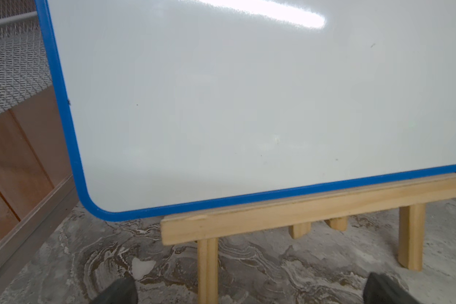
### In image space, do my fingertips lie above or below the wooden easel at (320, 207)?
Below.

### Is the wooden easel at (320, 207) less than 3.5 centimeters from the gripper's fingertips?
No.

